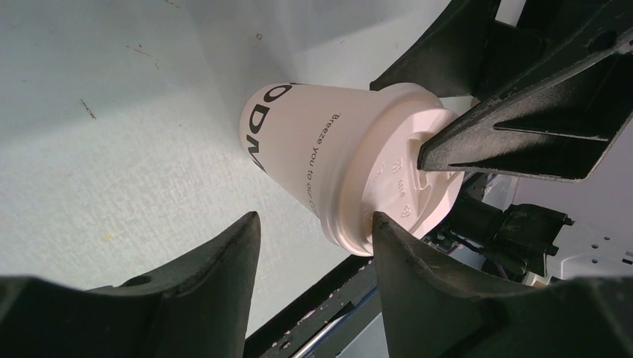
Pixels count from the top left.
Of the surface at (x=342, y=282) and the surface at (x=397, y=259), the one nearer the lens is the surface at (x=397, y=259).
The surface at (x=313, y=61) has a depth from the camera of 9.3in.
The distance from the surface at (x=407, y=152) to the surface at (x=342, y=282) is 10.8in.
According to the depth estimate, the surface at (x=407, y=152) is 5.6in from the camera.
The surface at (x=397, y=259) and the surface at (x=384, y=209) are 2.0in apart.
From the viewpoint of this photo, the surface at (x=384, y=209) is 5.8in away.
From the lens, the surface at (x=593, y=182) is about 24.7in away.
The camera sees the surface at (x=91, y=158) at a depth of 6.5in.
